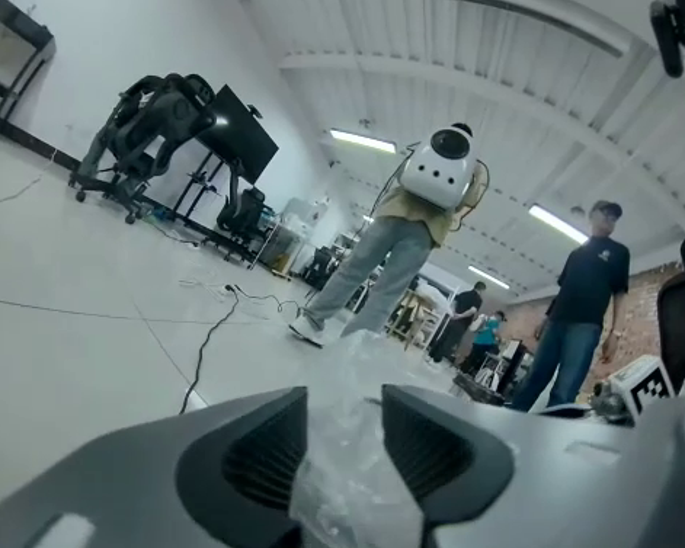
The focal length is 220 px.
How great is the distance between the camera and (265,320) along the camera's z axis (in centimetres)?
118.4

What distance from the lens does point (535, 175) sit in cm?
217.5

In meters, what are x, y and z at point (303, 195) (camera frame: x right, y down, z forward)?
(-0.858, -1.713, 4.632)

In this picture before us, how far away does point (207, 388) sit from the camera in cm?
44.8

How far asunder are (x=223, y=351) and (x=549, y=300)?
544.7 cm

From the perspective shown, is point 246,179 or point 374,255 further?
point 246,179

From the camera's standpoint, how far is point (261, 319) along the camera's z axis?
1160 millimetres

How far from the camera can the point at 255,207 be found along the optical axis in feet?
11.014

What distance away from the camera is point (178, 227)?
2.266 meters

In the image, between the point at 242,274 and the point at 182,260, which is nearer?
the point at 182,260

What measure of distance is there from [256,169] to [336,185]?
112.87 inches

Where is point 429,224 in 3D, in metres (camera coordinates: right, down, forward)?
(0.432, -0.250, 1.034)

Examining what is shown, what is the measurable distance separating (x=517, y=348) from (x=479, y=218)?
2.591m

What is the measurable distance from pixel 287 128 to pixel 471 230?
4.182 m

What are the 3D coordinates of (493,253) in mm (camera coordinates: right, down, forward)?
(3540, -511, 4511)

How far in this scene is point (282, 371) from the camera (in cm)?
75.3

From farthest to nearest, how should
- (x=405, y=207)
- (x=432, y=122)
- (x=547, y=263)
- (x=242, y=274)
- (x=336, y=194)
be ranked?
(x=336, y=194) > (x=547, y=263) > (x=432, y=122) > (x=242, y=274) > (x=405, y=207)

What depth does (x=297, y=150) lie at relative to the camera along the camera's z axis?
3.886 m

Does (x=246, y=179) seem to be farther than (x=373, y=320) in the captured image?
Yes

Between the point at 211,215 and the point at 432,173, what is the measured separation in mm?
3100

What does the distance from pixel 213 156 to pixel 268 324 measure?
2.577m

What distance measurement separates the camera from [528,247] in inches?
137.37

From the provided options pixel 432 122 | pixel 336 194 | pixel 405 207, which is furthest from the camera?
pixel 336 194
